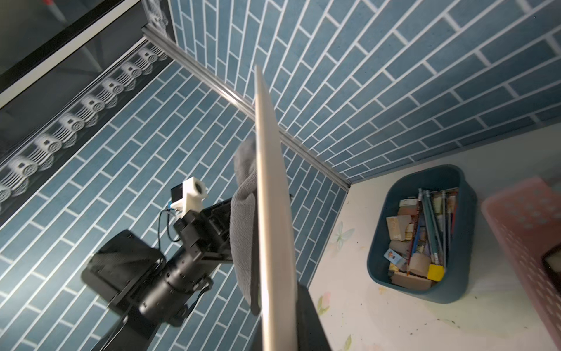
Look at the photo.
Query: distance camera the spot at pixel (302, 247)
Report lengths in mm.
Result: Roughly 767 millimetres.
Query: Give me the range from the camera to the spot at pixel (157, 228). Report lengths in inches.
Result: It's about 23.9 inches away.
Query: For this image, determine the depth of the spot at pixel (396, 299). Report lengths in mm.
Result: Its depth is about 404 millimetres.
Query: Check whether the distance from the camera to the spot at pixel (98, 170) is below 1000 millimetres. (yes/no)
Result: yes
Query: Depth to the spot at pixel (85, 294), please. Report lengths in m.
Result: Estimated at 0.523 metres.
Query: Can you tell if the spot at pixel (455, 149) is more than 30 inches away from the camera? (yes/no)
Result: no
